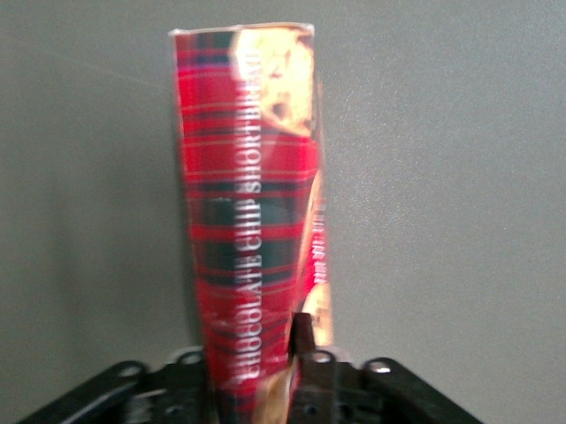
Q: Less than 200 millimetres between the lens and the point at (139, 403)? Format: JSON
A: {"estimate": true}
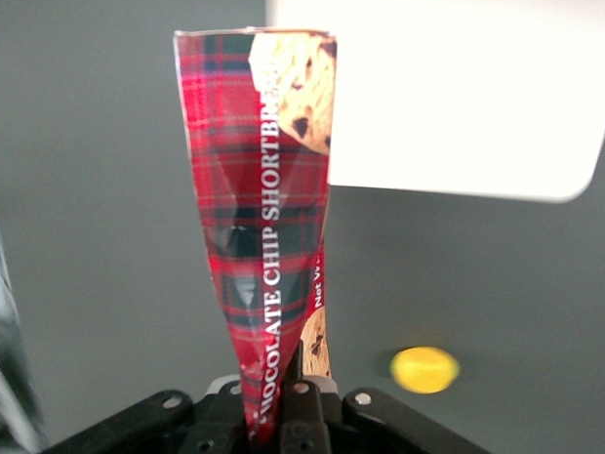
Q: Less than 300 millimetres between the lens and the point at (360, 118)? Format: JSON
A: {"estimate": false}
